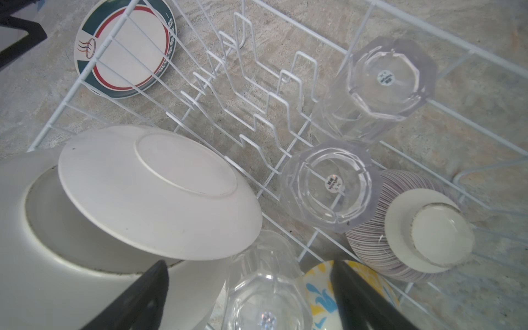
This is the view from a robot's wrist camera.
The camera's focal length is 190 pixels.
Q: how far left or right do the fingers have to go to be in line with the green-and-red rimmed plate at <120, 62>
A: Left 8.3 in
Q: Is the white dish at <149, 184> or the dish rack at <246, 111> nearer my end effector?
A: The white dish
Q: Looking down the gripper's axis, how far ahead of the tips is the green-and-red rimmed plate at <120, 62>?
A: Around 11.4 in
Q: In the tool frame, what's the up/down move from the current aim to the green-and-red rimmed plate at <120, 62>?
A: Up 3.6 in
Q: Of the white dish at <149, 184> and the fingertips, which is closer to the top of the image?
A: The white dish at <149, 184>
